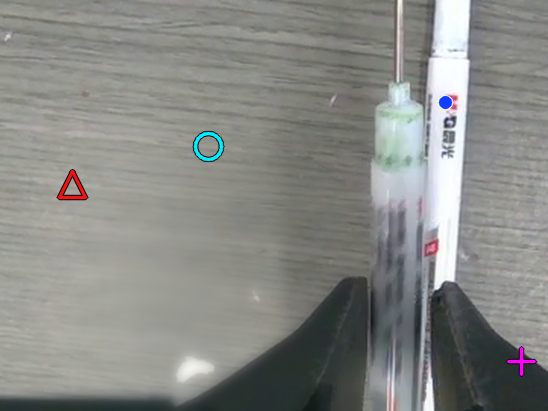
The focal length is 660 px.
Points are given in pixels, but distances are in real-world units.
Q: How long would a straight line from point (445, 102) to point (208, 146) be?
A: About 0.060 m, straight-line.
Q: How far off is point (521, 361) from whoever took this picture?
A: Maybe 0.089 m.
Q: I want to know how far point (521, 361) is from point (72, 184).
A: Best guess: 0.127 m.
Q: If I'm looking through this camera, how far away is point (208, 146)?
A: Estimated at 0.172 m.
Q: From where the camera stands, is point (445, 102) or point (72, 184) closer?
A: Point (445, 102), by the look of it.
